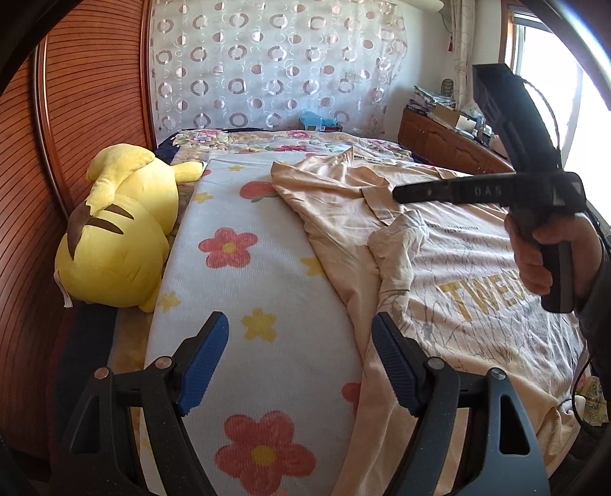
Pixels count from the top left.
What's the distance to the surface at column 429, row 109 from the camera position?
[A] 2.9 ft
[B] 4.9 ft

B

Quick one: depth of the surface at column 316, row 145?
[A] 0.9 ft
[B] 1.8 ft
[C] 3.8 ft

C

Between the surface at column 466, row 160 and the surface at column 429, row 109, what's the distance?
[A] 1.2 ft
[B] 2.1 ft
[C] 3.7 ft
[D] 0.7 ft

B

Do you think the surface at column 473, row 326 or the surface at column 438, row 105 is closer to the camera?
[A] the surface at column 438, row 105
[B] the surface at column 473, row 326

B

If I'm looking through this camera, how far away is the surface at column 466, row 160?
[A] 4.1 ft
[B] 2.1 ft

A

